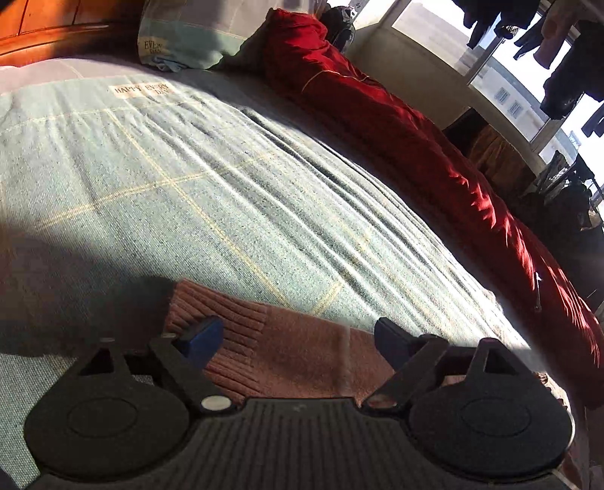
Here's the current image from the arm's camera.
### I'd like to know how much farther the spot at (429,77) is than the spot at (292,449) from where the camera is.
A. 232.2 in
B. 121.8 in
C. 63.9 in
C.

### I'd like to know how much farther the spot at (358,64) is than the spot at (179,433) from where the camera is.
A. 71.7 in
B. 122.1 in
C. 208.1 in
A.

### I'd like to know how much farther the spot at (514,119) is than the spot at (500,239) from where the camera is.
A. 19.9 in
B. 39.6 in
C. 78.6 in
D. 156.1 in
B.

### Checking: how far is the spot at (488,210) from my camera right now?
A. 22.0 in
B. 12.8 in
A.

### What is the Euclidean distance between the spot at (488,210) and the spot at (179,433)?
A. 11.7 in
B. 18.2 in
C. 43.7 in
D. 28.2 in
D.

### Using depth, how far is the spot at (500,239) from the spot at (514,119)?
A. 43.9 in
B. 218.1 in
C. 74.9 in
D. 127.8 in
C.

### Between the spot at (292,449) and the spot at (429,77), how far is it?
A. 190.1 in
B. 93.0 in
B.

